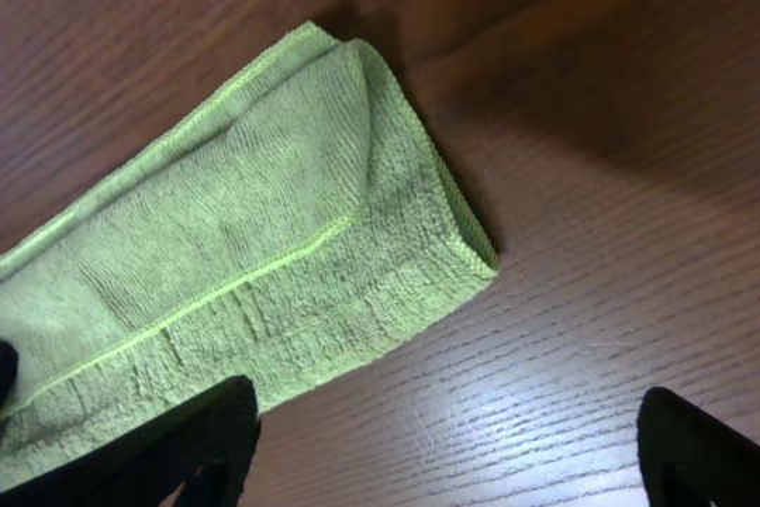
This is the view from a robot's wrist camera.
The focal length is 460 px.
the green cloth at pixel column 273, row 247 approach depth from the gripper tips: 9.6 cm
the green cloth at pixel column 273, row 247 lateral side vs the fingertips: left
